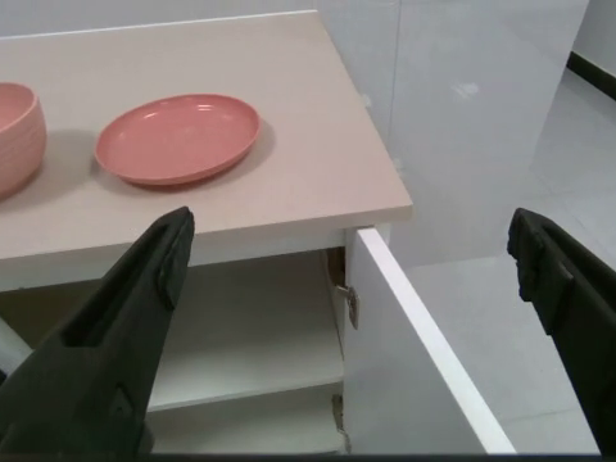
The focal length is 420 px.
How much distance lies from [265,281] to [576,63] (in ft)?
6.27

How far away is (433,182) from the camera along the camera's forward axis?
1124mm

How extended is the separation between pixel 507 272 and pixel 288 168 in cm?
98.9

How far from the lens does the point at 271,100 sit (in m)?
0.51

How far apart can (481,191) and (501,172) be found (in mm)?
75

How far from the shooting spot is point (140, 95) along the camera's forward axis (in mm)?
547

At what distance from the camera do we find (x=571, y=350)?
3.63 inches

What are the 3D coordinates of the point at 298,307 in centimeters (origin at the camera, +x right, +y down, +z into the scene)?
(-1.6, 13.0, 70.9)

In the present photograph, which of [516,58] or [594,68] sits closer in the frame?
[516,58]

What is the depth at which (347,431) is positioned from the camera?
71.8 centimetres

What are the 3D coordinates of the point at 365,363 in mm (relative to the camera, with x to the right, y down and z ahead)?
(64, 149, 464)

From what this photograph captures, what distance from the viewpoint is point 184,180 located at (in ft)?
1.27

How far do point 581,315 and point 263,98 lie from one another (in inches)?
19.00

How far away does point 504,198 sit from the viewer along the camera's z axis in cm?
119.8

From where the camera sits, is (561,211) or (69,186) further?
(561,211)

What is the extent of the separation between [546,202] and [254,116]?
1.22 metres

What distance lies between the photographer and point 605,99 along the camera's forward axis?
1.68m

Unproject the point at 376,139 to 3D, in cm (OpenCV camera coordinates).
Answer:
(7.2, -9.6, 43.6)

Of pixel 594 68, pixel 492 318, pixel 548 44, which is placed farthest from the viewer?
pixel 594 68

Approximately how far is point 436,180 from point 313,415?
2.200ft

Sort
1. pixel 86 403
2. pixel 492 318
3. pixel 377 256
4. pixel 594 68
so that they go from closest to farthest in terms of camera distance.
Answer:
1. pixel 86 403
2. pixel 377 256
3. pixel 492 318
4. pixel 594 68

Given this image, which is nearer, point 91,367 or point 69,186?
point 91,367

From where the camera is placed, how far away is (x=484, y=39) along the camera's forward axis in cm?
85.0
